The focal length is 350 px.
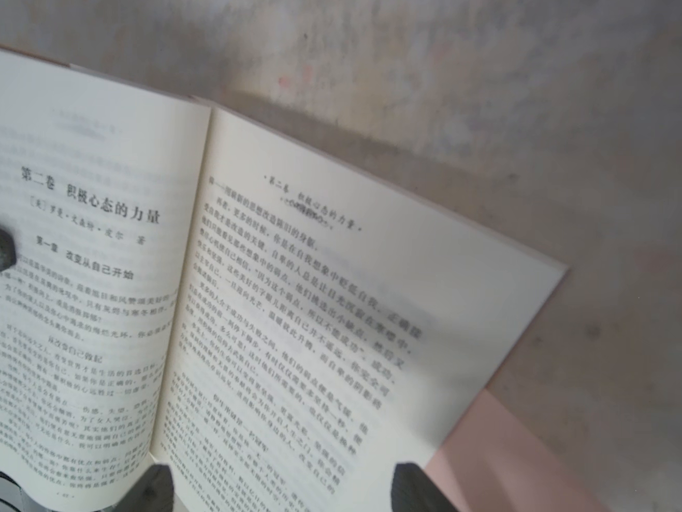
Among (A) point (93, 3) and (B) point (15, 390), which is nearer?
(B) point (15, 390)

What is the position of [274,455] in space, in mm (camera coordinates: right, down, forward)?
(-31, 84, 153)

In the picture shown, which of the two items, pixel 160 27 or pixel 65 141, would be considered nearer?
pixel 65 141

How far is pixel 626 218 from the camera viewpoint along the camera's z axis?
0.306ft

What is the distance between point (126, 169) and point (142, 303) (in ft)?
0.185

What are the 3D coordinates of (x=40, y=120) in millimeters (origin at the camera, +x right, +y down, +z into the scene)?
(-113, -48, 115)

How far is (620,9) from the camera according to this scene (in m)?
0.089

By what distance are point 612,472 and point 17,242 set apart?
0.219 meters

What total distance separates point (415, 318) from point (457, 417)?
0.031 meters

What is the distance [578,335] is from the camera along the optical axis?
0.330ft

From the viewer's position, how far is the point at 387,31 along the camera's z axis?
0.368ft

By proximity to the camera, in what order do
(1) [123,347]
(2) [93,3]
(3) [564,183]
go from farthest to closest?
(2) [93,3], (1) [123,347], (3) [564,183]

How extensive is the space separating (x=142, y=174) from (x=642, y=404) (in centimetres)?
16.2

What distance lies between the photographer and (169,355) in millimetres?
178

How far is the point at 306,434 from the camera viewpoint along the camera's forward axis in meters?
0.142

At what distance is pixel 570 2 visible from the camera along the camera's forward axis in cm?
9.2

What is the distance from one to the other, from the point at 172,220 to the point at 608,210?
13.9cm

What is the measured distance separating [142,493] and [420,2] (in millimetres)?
139

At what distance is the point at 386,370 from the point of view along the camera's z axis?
123 mm

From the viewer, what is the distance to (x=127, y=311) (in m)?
0.140

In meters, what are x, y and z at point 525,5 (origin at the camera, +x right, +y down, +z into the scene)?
(0.044, -0.057, 0.096)

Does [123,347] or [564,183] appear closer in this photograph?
[564,183]

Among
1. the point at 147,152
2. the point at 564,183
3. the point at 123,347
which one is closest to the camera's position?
the point at 564,183
